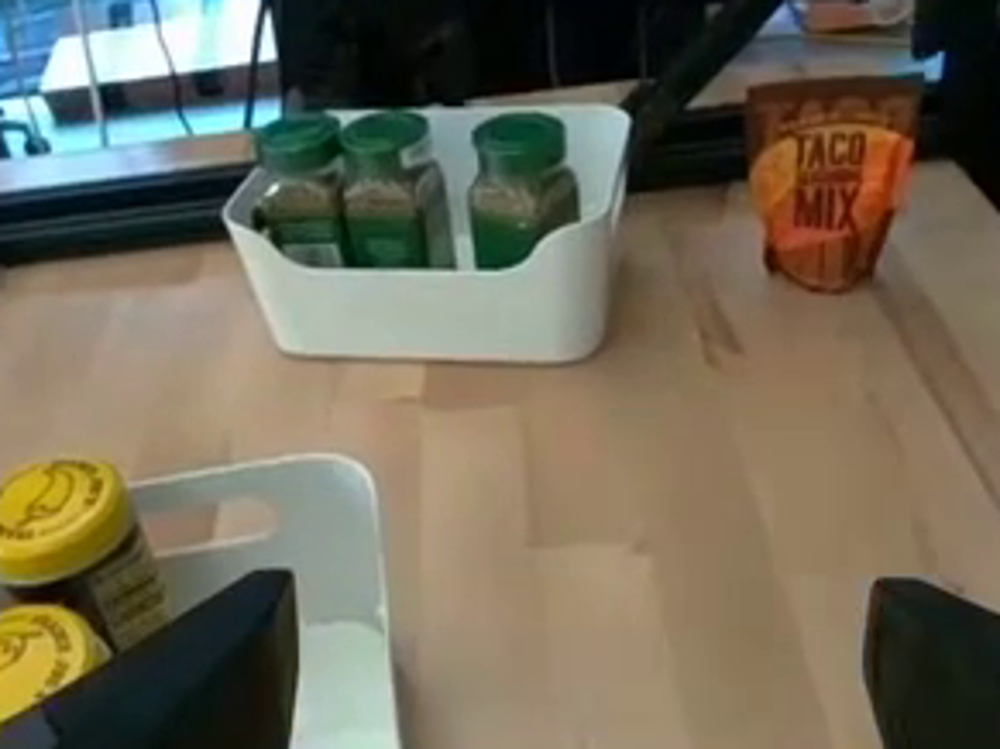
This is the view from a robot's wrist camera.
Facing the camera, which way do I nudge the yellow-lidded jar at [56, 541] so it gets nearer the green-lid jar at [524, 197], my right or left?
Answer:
left
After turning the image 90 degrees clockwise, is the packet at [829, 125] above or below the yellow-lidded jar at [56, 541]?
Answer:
below
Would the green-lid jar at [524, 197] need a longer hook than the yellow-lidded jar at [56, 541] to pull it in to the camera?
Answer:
yes
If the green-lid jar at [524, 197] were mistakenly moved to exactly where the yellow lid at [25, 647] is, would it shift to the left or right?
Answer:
left
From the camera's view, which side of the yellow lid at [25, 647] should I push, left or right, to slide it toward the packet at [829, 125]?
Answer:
left
